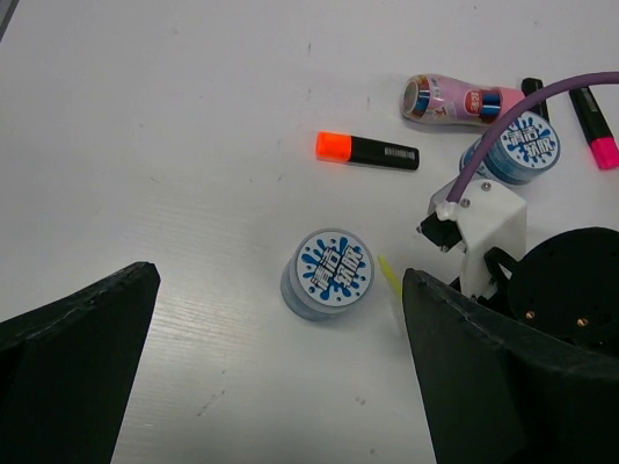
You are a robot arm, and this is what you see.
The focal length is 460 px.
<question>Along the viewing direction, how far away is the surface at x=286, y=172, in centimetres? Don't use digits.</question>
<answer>forty-four centimetres</answer>
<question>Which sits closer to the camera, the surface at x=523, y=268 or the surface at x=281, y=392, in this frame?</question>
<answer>the surface at x=523, y=268</answer>
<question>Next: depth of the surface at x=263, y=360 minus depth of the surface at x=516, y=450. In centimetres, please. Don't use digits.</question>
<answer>thirty-one centimetres</answer>
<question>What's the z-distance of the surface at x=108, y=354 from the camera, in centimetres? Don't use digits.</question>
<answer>eleven centimetres</answer>
